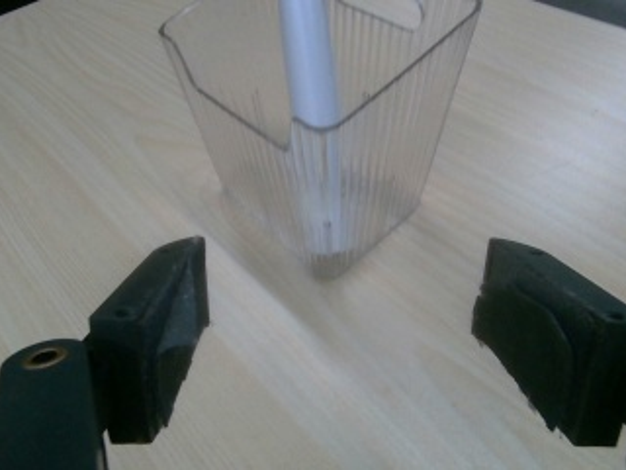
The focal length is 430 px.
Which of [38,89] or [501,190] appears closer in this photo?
[501,190]

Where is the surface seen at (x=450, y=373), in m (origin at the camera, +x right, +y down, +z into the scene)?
(0.063, 0.064, 0.197)

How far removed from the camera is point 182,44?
197 mm

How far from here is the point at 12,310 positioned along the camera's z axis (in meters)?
0.227

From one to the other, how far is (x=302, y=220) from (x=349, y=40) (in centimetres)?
10.1

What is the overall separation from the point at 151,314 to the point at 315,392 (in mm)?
141

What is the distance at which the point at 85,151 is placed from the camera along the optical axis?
29.9 cm

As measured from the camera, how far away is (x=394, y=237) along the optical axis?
24.2 centimetres

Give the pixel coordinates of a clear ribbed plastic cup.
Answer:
[321,126]

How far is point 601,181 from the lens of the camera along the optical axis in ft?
0.855

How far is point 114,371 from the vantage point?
67mm

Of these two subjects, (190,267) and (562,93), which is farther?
(562,93)

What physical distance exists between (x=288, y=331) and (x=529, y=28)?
13.26 inches

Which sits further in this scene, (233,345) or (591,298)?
(233,345)

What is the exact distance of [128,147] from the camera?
11.81 inches

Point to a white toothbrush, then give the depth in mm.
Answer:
[310,59], 193 mm

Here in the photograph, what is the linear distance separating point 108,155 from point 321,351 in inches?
8.15

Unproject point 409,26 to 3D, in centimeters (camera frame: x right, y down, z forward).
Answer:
(4.7, -10.1, 20.6)

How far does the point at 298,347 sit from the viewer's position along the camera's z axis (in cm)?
20.7
